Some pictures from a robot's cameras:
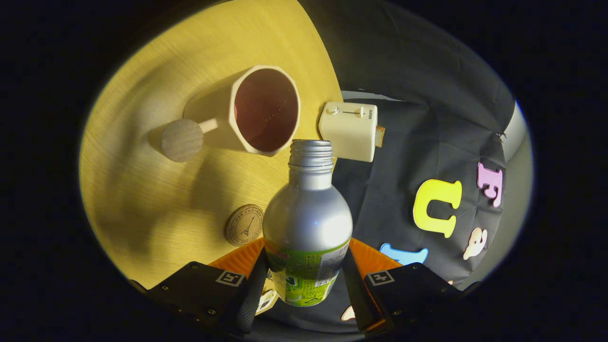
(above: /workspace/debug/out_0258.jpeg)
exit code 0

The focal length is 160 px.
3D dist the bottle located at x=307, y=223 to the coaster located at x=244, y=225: 175 millimetres
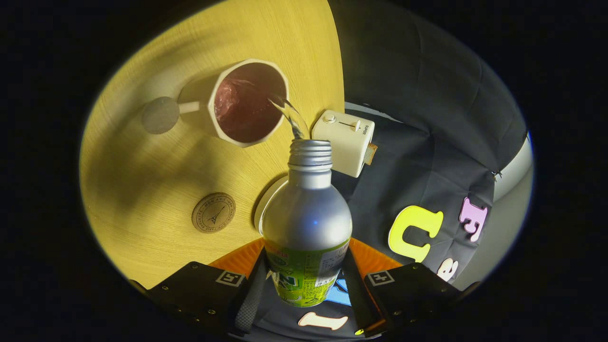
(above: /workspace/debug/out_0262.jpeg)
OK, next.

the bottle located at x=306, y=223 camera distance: 83 millimetres
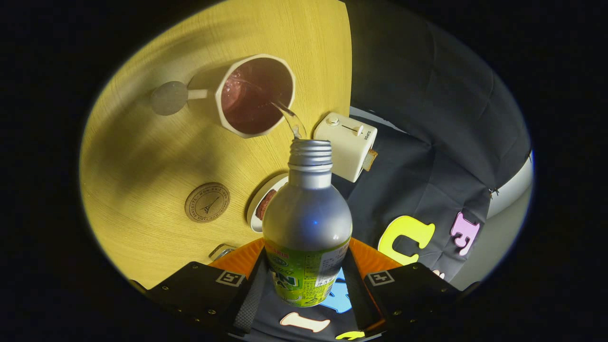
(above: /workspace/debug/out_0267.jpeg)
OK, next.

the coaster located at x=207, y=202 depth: 204 millimetres
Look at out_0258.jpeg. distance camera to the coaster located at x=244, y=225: 216 millimetres
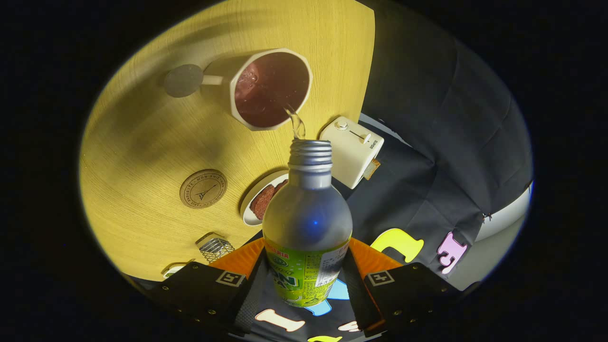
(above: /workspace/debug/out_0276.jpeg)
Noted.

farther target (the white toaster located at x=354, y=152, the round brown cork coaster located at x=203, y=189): the white toaster
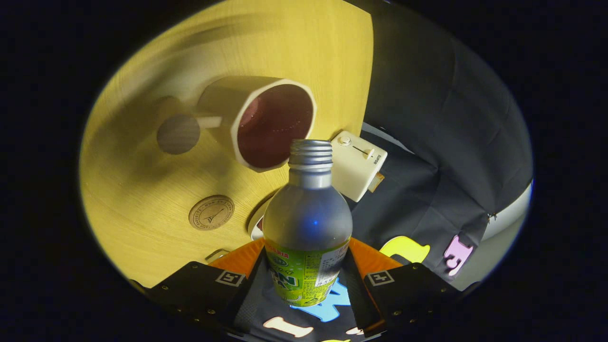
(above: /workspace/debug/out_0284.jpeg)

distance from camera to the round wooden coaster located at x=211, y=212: 206 millimetres
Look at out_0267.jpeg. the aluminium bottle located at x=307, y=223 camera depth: 83 millimetres
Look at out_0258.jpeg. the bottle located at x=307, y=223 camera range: 83 millimetres
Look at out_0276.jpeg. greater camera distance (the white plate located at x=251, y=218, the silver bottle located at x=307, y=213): the white plate
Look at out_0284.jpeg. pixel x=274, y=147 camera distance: 131 millimetres
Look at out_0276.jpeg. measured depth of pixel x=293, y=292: 100 millimetres
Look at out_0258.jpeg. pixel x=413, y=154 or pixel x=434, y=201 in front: pixel x=434, y=201
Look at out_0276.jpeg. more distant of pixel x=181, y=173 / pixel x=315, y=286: pixel x=181, y=173
